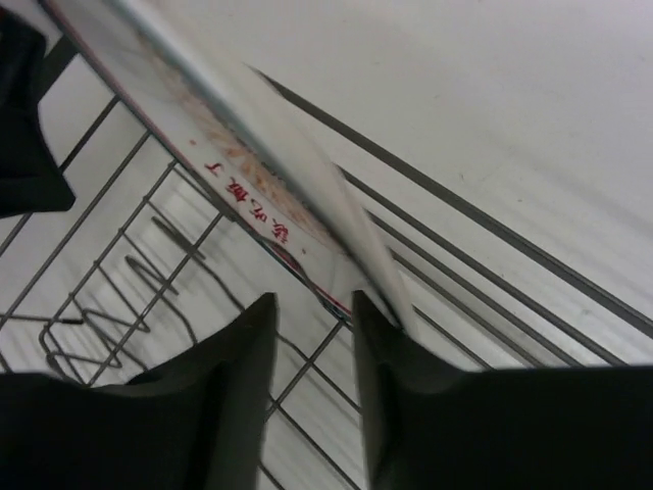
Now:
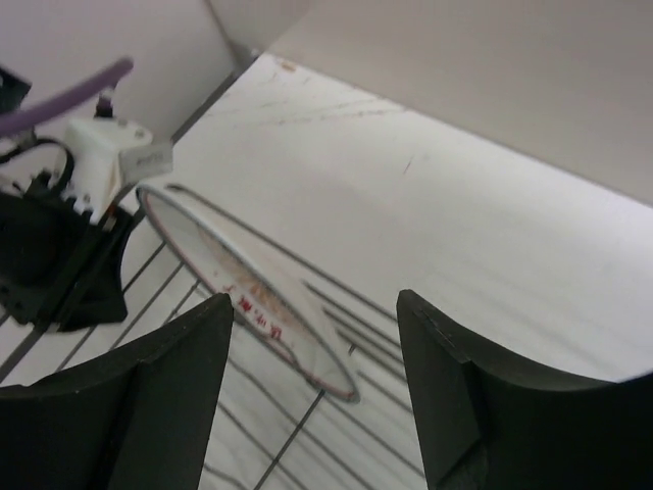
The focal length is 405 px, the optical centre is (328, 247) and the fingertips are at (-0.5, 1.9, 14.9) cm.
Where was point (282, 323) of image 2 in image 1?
[289, 219]
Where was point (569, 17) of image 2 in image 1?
out of view
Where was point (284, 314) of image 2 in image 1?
[291, 207]
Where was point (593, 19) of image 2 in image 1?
out of view
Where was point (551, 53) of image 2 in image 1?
out of view
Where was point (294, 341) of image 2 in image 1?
[306, 246]
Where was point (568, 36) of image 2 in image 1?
out of view
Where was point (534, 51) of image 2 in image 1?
out of view
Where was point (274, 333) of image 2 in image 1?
[279, 233]
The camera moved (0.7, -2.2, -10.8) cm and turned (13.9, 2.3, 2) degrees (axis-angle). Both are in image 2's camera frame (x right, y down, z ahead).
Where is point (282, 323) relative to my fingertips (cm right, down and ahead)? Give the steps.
Match in image 1: (289, 219)
Lens distortion: small
Corrected for the turn = (289, 219) rotated by (-13.9, -2.3, -2) degrees = (273, 320)
Parallax in x = 273 - 282 = -9 px, too small to triangulate
Estimated depth ~ 36.5 cm
Right of the camera = (x - centre x) * depth / focal length = (282 - 328) * 36.5 / 405 = -4.1 cm
Down from the camera = (y - centre y) * depth / focal length = (323 - 247) * 36.5 / 405 = 6.8 cm
Offset = (right, down, depth) - fingertips = (-4.1, 6.8, 36.5) - (-0.5, 1.9, 14.9) = (-3.6, 4.9, 21.6) cm
Would closing now pinch that exact spot? no
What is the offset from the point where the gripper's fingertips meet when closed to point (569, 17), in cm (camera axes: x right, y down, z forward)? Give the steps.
Match in image 1: out of view, so can't triangulate
Estimated depth ~ 25.5 cm
Right of the camera ~ 15.4 cm
Down from the camera ~ -14.7 cm
Offset = (right, down, depth) - fingertips = (15.4, -14.7, 25.5) - (-0.5, 1.9, 14.9) = (15.9, -16.6, 10.6) cm
Would closing now pinch that exact spot? no
